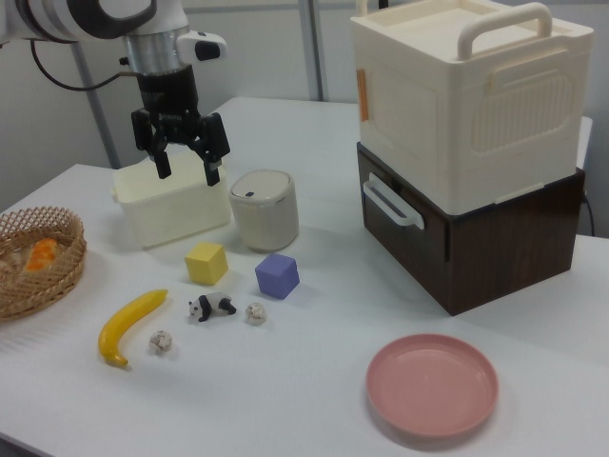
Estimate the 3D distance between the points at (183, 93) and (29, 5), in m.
0.201
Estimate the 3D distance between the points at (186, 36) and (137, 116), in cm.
15.4
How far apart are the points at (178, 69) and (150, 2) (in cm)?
10.2
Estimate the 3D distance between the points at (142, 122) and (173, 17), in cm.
17.2
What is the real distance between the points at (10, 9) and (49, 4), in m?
0.071
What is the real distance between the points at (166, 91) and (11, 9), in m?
0.196
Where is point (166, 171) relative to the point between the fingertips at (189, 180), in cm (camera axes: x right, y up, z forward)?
-3.9, 1.4, 1.6
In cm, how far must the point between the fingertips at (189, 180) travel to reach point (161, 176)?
4.6
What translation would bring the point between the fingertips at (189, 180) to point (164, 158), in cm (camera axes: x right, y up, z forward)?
-4.0, 3.3, 0.8
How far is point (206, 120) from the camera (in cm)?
76.9
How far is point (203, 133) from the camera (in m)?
0.815
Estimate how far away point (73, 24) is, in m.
0.635
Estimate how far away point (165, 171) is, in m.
0.870
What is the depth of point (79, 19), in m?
0.628
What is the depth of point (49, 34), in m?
0.682
